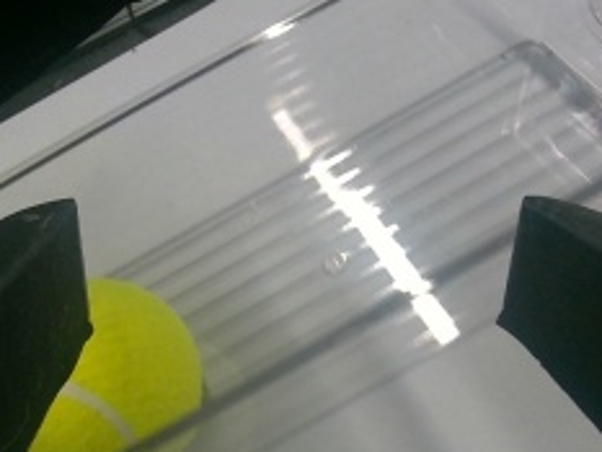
Quick one: the surface at (443, 89) nearer the lens than the ball at (127, 386)? Yes or no? no
Work out how far the tray at (435, 166) is from the ball at (127, 386). Answer in metres. A rough figure will do. 0.15 m
Which of the surface at (487, 158) or the surface at (386, 422) is the shorter distance from the camera? the surface at (386, 422)
I'd like to know which is nearer the camera: the surface at (94, 158) or the surface at (499, 202). the surface at (499, 202)
Which one's nearer, the surface at (40, 114) or the surface at (484, 94)? the surface at (484, 94)
Tell me the distance from the camera to the tray at (435, 166). Answer in metres. A rough figure will do. 0.23 m
